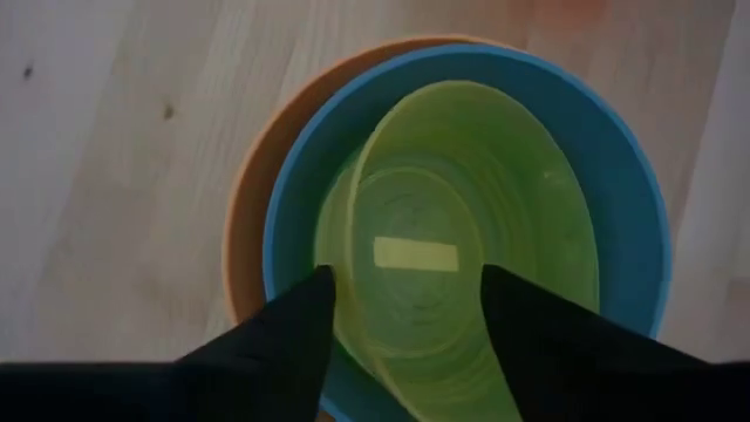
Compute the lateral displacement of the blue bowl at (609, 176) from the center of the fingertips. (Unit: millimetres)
right: 84
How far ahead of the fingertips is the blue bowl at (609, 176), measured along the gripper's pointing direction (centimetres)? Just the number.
5
